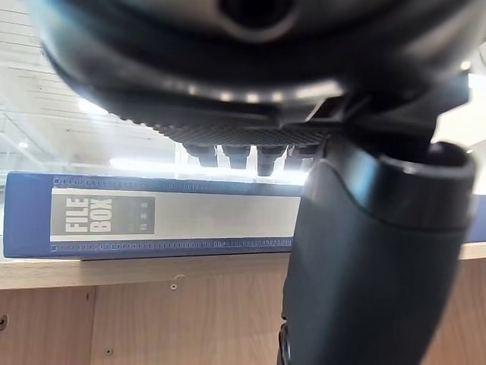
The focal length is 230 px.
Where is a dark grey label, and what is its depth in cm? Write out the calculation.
Location: (77, 214)
Edge pixels: (102, 195), (102, 234)
Size in pixels = 234 - 195 = 39 px
Physical size: about 2.1 cm
Distance = focal length * physical size / size in pixels = 230 * 2.1 / 39 = 12.4 cm
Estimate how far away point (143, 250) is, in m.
0.130
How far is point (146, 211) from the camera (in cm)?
12.9
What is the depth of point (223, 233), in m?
0.139
